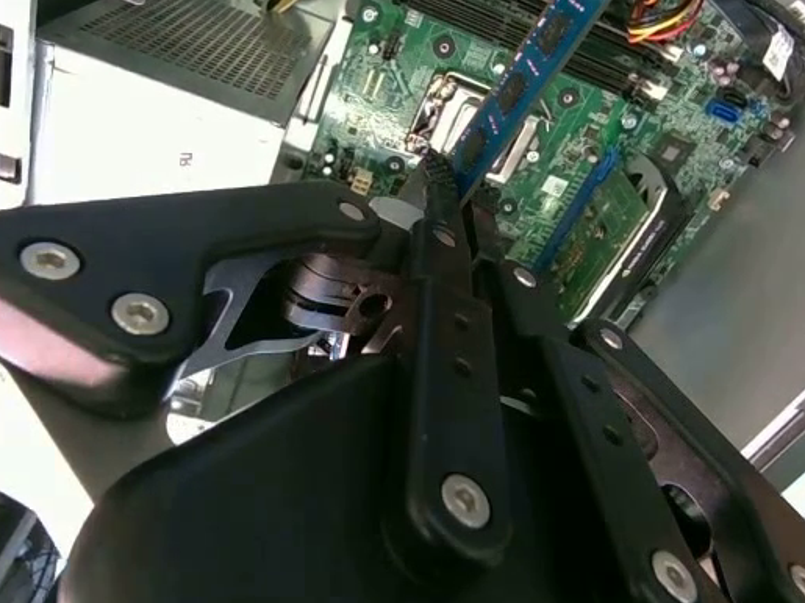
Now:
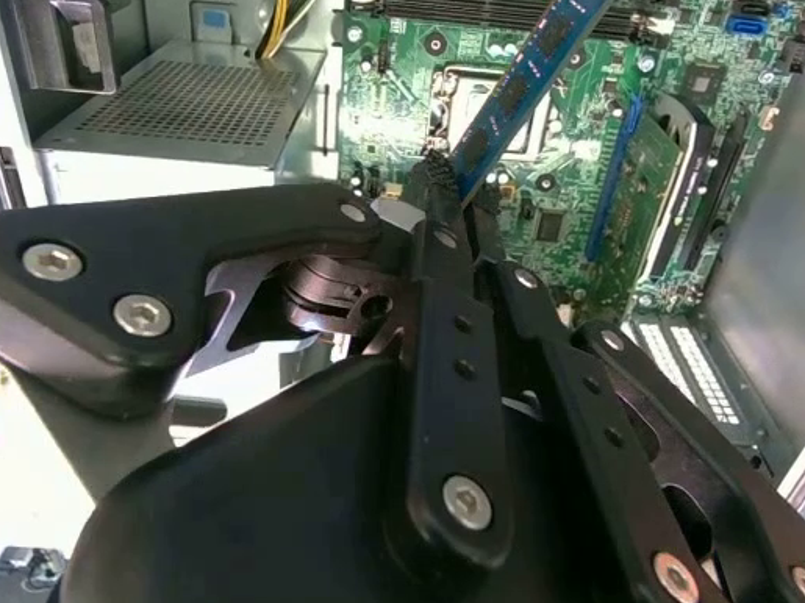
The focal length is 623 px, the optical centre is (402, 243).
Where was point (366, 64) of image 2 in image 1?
[373, 47]
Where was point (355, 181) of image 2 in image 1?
[328, 158]
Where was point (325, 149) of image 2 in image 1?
[306, 118]
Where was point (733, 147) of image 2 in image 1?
[682, 217]
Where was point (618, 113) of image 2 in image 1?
[592, 159]
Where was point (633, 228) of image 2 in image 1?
[582, 270]
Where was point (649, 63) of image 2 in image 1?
[632, 121]
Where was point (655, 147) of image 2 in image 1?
[622, 200]
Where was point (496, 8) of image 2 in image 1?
[511, 30]
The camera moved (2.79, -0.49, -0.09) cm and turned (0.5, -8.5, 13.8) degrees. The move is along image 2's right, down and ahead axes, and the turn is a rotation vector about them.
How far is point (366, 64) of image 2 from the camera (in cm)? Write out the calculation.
Same point in image 1: (373, 47)
Lens distortion: small
Without the rotation = (373, 47) rotated by (-0.5, 8.5, -13.8) degrees = (419, 55)
Disparity in x = 419 - 366 = 53 px
Pixels from centre = 419 - 402 = 17 px
Depth = (focal length * move right - pixels from centre * move ahead) / disparity = (623 * 2.79 - 17 * (-0.09)) / 53 = (1738.17 - (-1.53)) / 53 = 1739.7 / 53 = 32.8 cm
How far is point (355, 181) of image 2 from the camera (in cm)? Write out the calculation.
Same point in image 1: (328, 158)
Lens distortion: small
Without the rotation = (328, 158) rotated by (-0.5, 8.5, -13.8) degrees = (403, 173)
Disparity in x = 403 - 355 = 48 px
Pixels from centre = 403 - 402 = 1 px
Depth = (focal length * move right - pixels from centre * move ahead) / disparity = (623 * 2.79 - 1 * (-0.09)) / 48 = (1738.17 - (-0.09)) / 48 = 1738.26 / 48 = 36.2 cm
